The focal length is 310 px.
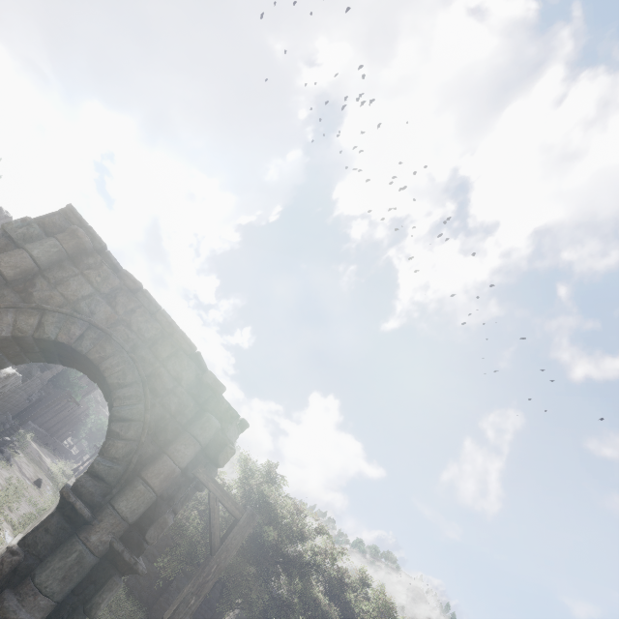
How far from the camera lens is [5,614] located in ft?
16.1

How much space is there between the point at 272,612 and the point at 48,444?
60.7 meters

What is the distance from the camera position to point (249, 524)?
579 cm

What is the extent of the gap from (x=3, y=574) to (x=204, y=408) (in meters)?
4.18

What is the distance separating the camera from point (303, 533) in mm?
17203

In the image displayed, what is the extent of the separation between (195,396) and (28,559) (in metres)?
3.92

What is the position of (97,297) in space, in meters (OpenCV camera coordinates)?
(-5.19, -0.30, 7.57)

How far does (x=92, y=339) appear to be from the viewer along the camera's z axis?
7164 millimetres

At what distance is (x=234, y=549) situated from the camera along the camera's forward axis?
552 centimetres

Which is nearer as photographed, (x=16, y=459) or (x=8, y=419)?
(x=16, y=459)

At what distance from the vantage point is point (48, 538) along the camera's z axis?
226 inches

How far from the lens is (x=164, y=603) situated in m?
18.9

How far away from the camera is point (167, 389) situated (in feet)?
25.2

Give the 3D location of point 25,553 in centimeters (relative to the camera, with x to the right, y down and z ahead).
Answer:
(-507, 436, 553)

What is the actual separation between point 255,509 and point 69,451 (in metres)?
76.5

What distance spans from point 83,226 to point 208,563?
8116mm

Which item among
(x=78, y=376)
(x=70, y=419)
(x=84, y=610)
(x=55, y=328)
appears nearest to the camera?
(x=84, y=610)

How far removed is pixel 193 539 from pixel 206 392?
987 centimetres

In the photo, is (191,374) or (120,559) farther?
(191,374)

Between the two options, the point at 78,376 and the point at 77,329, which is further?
the point at 78,376

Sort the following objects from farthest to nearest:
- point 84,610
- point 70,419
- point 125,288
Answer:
1. point 70,419
2. point 125,288
3. point 84,610

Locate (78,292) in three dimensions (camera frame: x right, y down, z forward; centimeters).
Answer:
(-551, -40, 739)

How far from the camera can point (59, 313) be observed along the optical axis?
7004mm
